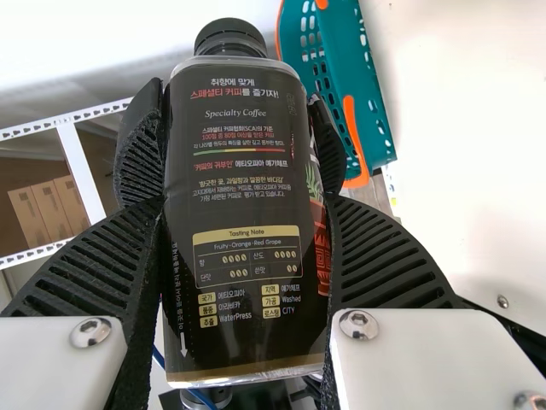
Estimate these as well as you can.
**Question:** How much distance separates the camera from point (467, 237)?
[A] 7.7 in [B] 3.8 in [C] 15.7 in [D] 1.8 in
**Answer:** C

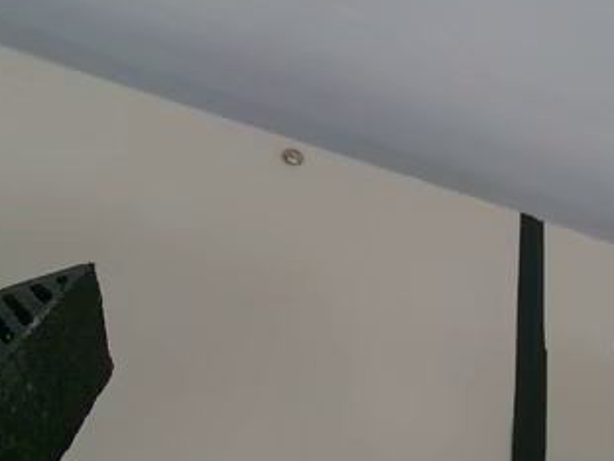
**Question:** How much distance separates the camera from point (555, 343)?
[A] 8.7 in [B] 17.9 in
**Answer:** B

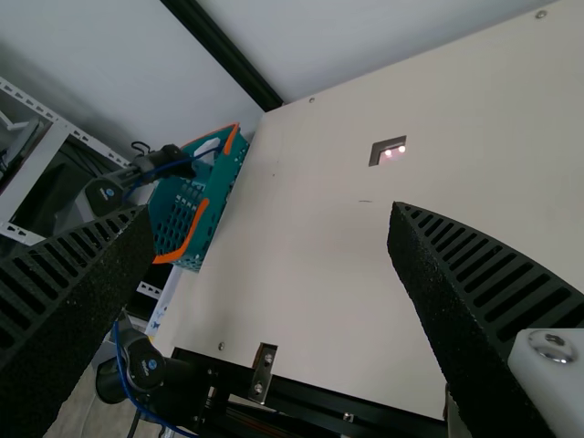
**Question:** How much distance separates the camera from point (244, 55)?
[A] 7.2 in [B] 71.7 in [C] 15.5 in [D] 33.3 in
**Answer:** D

